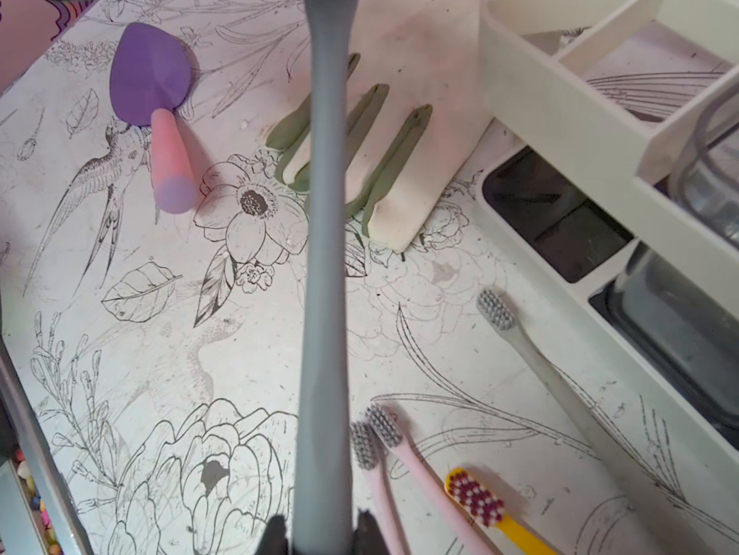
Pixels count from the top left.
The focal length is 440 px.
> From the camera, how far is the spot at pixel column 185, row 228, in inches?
11.2 in
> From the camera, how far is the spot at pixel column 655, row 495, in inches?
7.1 in
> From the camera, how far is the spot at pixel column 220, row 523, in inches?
8.2 in
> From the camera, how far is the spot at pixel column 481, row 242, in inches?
9.4 in
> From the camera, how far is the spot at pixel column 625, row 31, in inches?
5.6 in
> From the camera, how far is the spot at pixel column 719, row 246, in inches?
4.7 in
